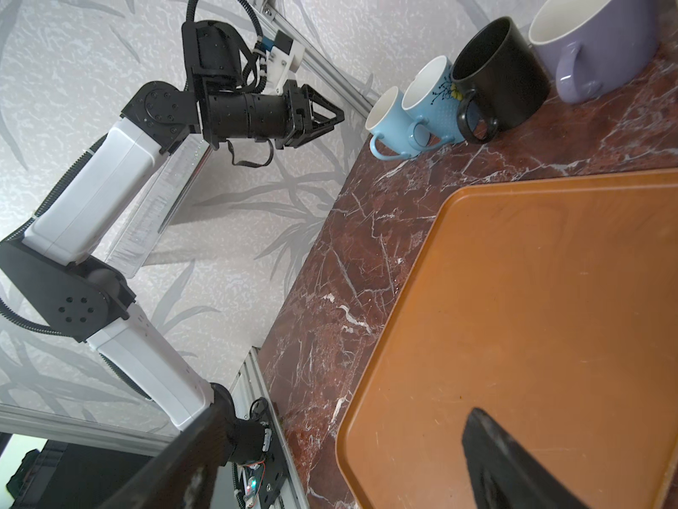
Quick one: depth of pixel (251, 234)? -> around 0.783m
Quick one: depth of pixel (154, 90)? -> around 0.342m
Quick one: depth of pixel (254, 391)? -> around 0.673m
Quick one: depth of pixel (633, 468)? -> around 0.178m
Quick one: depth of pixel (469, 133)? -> around 0.374m
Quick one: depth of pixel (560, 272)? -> around 0.260m
